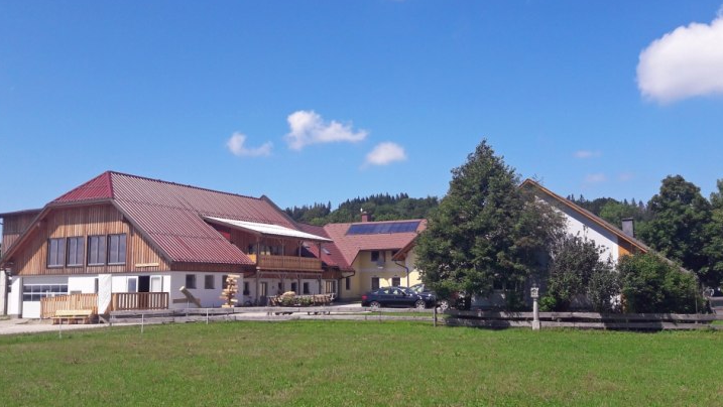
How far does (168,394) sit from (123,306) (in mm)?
28445

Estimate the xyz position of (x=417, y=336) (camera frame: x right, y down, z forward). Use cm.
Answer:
(209, 496, 2438)

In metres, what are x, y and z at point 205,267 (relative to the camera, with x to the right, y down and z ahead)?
(-10.54, 4.32, 44.16)

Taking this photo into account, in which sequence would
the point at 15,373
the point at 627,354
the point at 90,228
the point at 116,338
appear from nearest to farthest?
1. the point at 15,373
2. the point at 627,354
3. the point at 116,338
4. the point at 90,228

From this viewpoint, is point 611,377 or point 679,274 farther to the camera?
point 679,274

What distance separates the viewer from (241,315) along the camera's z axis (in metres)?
35.5

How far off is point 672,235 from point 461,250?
1000 inches

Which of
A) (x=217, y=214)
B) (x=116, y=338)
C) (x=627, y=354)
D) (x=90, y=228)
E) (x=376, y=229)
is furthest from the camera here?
(x=376, y=229)

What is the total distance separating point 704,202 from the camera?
47681 mm

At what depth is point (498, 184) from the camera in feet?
100

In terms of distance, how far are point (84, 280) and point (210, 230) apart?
9424 millimetres

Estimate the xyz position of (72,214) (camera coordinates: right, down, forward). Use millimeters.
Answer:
(-20599, 757, 46511)

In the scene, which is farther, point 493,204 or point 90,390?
point 493,204

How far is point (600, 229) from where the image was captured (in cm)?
3216

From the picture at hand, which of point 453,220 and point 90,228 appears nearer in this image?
point 453,220

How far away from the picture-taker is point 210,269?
44.7m

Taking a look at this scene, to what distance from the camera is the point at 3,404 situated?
38.4 feet

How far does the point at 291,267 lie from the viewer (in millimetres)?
52441

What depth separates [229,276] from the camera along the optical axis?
45918mm

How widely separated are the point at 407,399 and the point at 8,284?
5364cm

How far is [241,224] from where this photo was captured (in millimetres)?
52103

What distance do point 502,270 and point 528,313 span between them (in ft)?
7.43

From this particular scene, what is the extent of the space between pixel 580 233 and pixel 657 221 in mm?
18913
